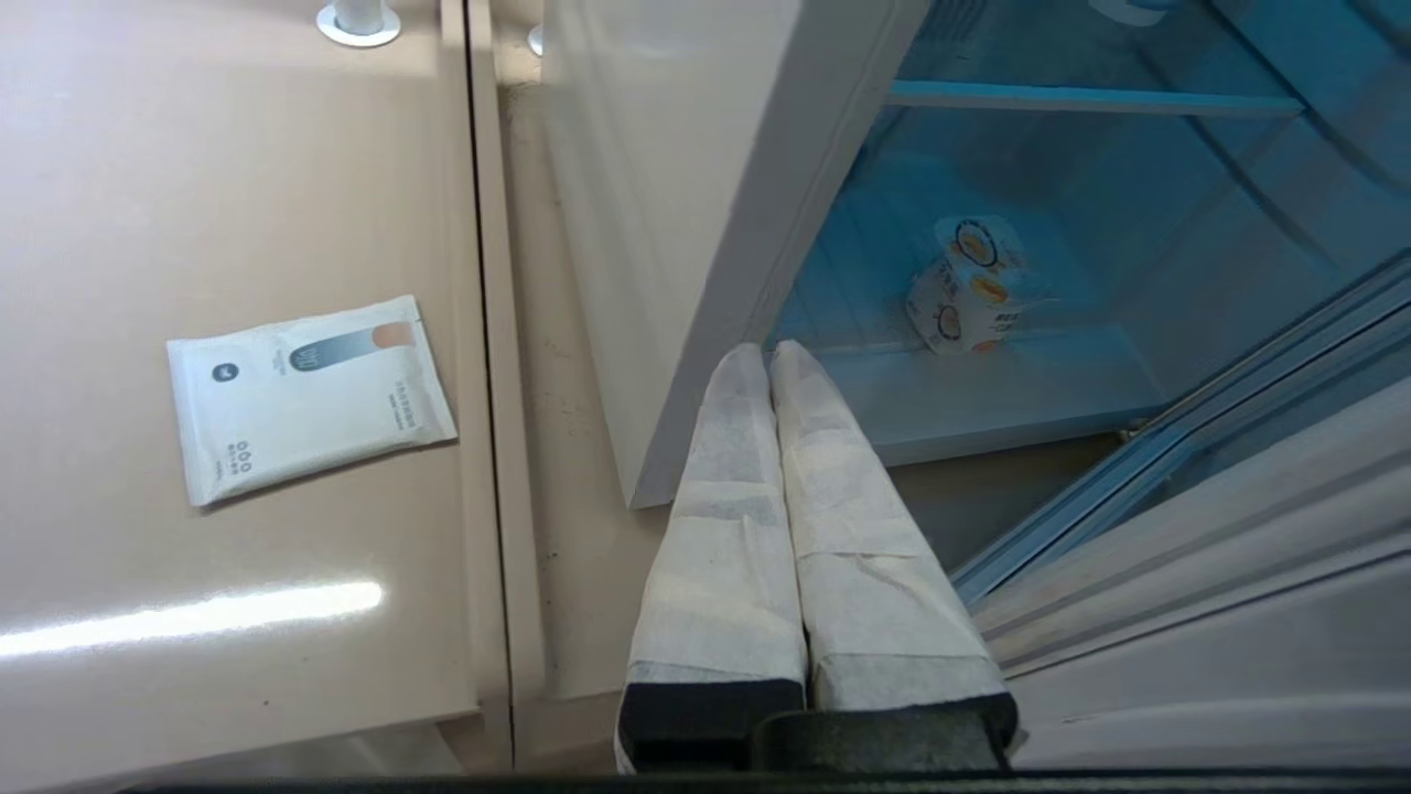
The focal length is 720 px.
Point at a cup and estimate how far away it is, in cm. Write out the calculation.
Pixel: (970, 292)
Endpoints: (945, 218), (985, 349)
Apparent span = sqrt((985 - 945)**2 + (349 - 218)**2) = 137 px
Physical span ~ 7.8 cm
Depth = focal length * physical span / apparent span = 720 * 7.8 / 137 = 41.0 cm
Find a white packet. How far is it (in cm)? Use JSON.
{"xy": [308, 393], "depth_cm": 38.7}
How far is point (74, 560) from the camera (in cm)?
32.5
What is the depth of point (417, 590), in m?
0.351
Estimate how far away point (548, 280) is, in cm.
46.8
